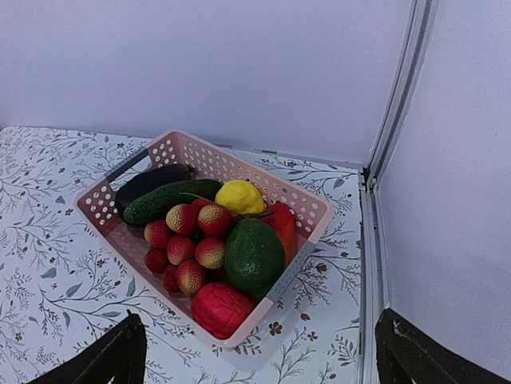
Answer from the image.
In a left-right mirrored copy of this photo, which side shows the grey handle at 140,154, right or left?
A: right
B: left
A
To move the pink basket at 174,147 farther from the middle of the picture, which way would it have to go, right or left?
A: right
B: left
B
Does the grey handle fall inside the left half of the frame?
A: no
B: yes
B
